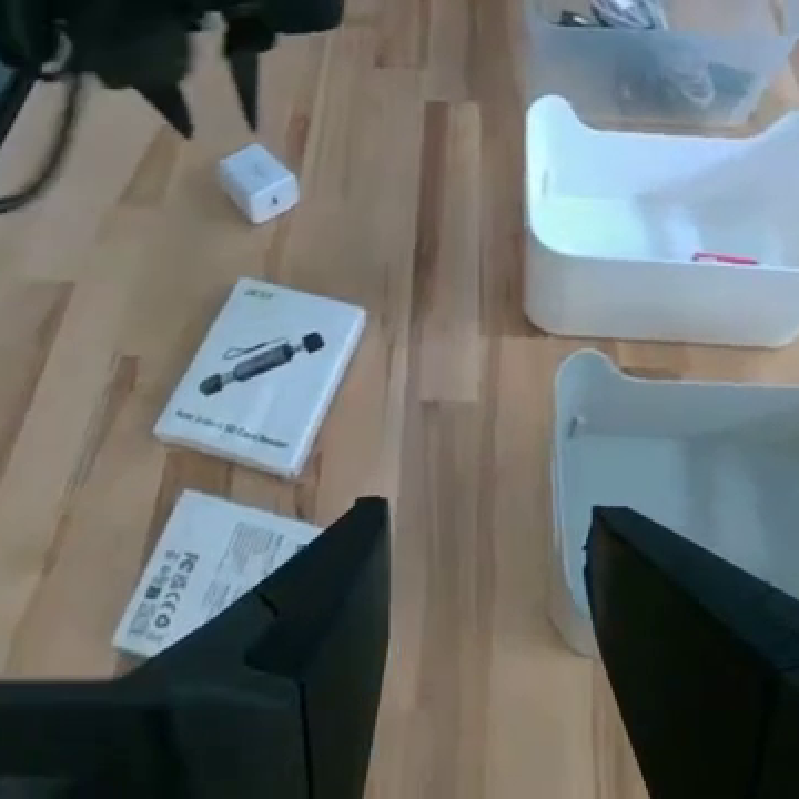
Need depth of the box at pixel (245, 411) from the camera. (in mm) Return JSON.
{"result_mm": 402}
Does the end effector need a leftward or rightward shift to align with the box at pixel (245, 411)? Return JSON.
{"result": "left"}
